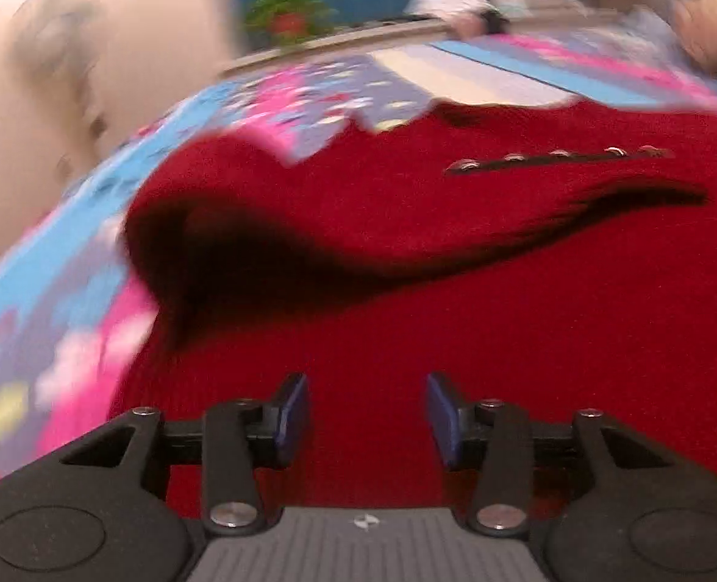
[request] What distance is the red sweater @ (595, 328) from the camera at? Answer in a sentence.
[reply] Its depth is about 17.0 centimeters.
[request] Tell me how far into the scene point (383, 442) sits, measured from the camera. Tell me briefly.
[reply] Close to 14.3 centimeters.
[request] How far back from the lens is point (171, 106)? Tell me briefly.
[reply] About 181.2 centimeters.
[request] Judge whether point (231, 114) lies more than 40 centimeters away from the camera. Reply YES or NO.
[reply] YES
